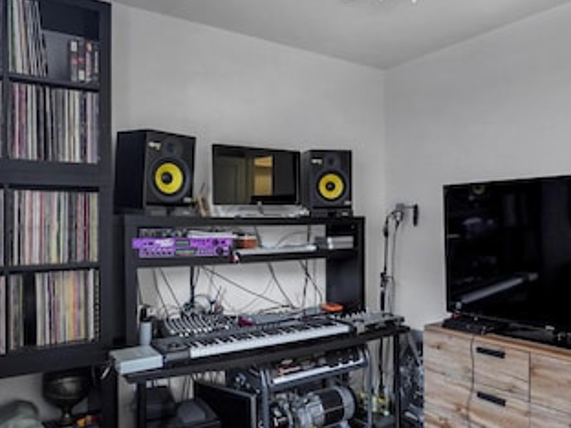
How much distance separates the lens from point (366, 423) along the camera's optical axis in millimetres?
2889

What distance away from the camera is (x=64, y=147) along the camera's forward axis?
2404 mm

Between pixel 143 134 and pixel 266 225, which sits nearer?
pixel 143 134

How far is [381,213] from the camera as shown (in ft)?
12.1

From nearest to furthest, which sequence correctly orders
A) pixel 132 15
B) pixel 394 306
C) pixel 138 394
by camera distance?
pixel 138 394
pixel 132 15
pixel 394 306

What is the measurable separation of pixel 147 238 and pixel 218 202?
0.49 metres

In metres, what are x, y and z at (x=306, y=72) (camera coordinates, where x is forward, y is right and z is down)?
(3.43, 0.17, -0.94)

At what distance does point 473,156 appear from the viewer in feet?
9.78

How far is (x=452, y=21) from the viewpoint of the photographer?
277 centimetres

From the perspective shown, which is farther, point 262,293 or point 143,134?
point 262,293

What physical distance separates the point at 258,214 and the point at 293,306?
25.6 inches

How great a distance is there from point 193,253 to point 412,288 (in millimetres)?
1616

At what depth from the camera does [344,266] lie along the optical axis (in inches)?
126

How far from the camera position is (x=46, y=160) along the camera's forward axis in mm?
2350

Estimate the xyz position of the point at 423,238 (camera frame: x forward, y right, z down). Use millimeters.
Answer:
(3352, 970, 174)

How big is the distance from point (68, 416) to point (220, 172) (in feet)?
4.52

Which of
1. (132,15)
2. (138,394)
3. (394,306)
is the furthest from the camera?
(394,306)

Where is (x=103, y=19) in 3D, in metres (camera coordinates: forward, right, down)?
(2.45, -0.78, -0.86)

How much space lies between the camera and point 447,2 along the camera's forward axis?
2.55 m

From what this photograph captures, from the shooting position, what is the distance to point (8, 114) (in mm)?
2290

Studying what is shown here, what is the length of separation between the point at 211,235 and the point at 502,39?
199 centimetres

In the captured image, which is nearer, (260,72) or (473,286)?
(473,286)

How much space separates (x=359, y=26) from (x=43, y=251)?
6.59ft
